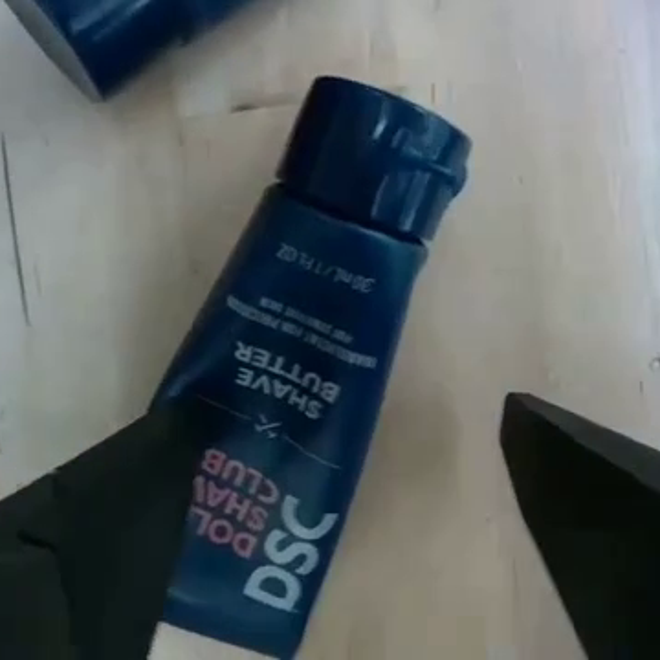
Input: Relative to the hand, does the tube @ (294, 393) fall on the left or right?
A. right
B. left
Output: B
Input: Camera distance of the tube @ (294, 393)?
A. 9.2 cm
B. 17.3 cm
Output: A
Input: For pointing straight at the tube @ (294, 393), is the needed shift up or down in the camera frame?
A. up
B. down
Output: A
